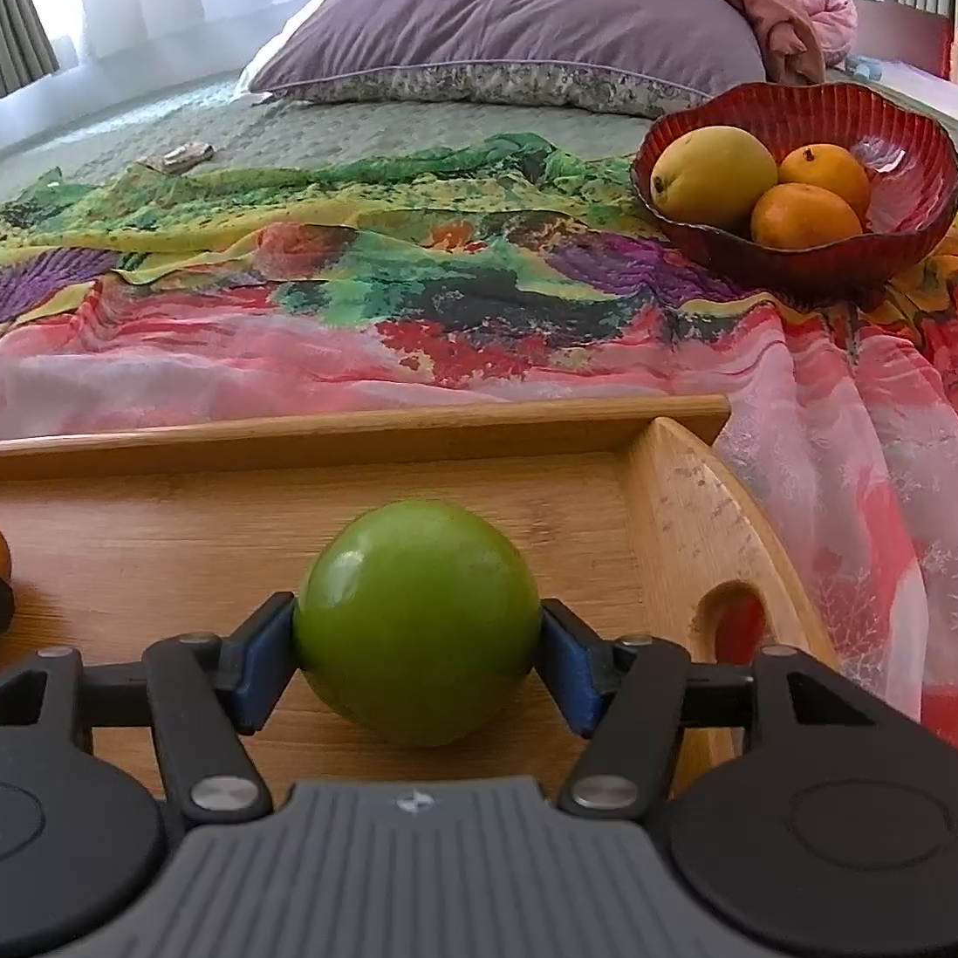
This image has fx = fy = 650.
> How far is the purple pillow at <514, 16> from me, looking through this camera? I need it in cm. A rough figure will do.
61 cm.
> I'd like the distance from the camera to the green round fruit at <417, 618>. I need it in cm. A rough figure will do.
11 cm.
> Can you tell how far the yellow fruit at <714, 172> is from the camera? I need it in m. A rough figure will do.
0.32 m.
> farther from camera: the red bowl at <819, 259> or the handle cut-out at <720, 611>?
The red bowl.
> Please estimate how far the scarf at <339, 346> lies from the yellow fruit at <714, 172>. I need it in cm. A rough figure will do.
23 cm.
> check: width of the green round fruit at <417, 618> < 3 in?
Yes.
